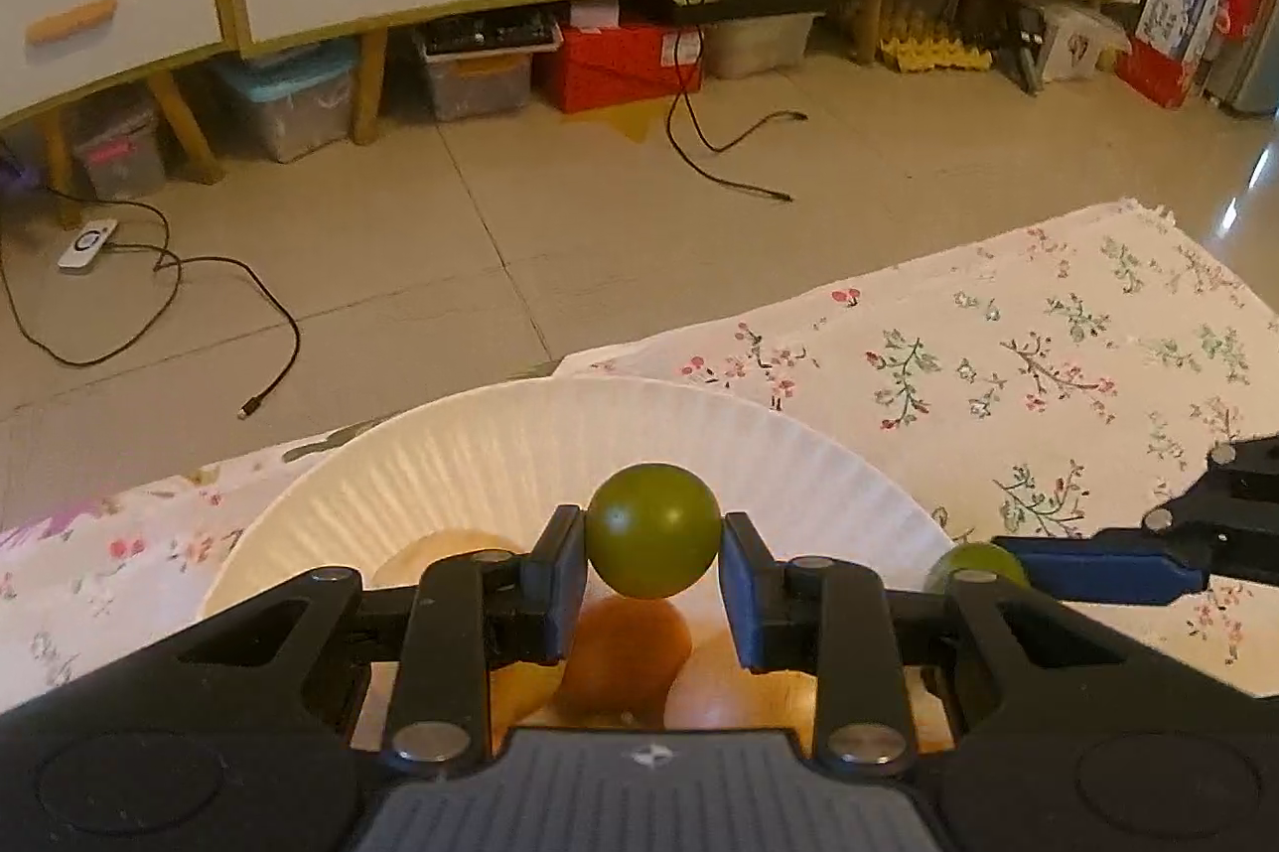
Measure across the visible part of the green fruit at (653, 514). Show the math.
Real size ≈ 2.8 cm
Edges: (653, 464), (653, 599)
Apparent size = 599 - 464 = 135 px
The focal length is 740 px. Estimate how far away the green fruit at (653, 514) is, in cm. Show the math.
Depth = focal length * real size / apparent size = 740 * 2.8 / 135 = 15.3 cm
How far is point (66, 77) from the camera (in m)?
0.61
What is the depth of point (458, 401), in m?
0.21
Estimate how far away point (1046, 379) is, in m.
0.29
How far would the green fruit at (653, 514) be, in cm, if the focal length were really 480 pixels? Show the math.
Depth = focal length * real size / apparent size = 480 * 2.8 / 135 = 10.0 cm
